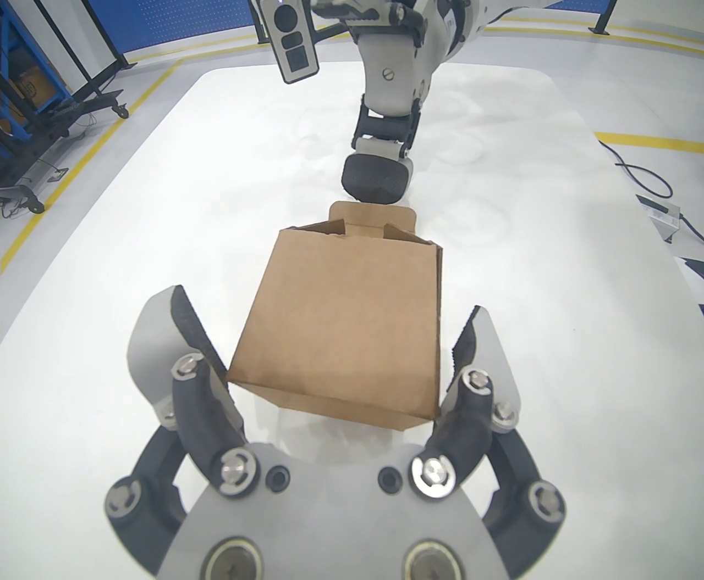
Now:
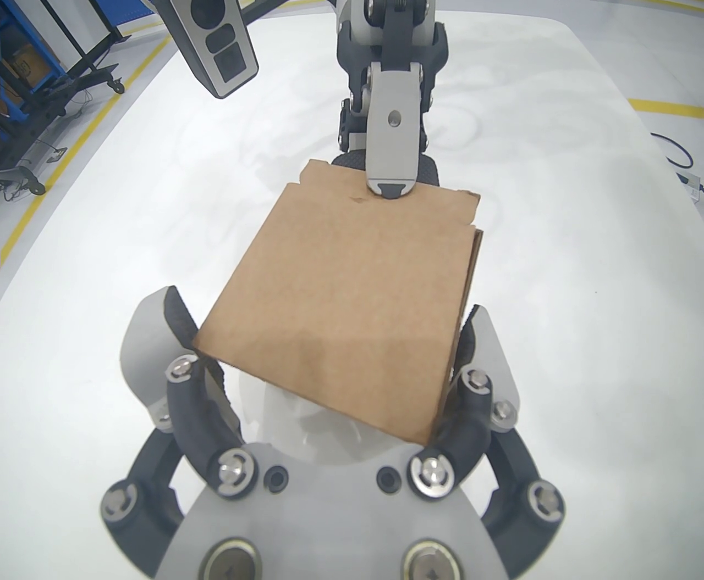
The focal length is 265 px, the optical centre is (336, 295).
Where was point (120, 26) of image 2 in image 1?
[126, 54]
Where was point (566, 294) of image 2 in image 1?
[547, 330]
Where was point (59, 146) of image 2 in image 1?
[61, 166]
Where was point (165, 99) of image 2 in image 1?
[177, 137]
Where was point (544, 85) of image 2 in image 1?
[525, 135]
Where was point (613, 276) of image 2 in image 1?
[589, 314]
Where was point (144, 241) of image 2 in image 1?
[157, 275]
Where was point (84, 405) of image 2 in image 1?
[96, 433]
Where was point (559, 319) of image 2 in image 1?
[541, 354]
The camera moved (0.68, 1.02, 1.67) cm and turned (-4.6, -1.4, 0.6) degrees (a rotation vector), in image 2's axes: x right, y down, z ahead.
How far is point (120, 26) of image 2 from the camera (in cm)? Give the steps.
In image 1: (126, 54)
Lens distortion: too large to triangulate
Depth by eye ≈ 231.6 cm
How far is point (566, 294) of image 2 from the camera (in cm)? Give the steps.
In image 1: (547, 330)
Lens distortion: too large to triangulate
Depth by eye ≈ 16.6 cm
